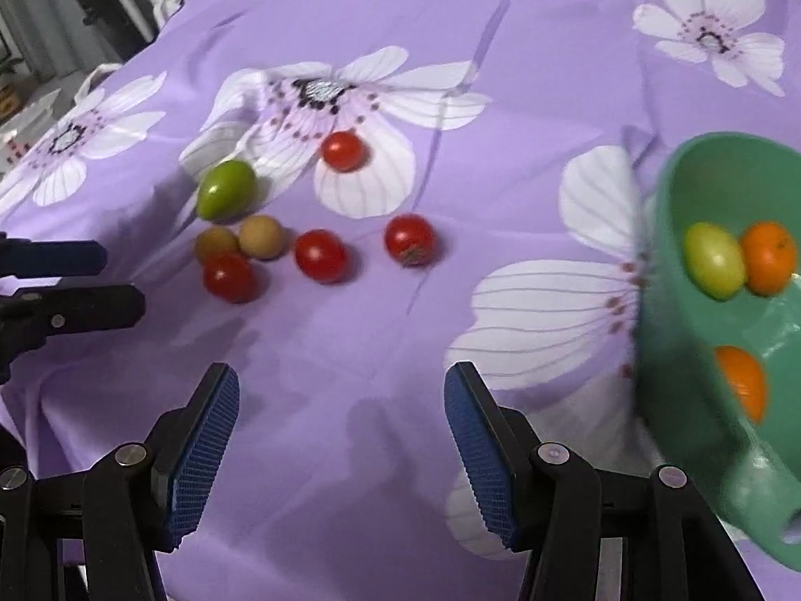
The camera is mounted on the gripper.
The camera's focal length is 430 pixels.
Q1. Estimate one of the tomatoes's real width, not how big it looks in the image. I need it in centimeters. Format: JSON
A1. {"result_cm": 3.1}

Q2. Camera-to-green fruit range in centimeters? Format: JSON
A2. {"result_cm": 15.4}

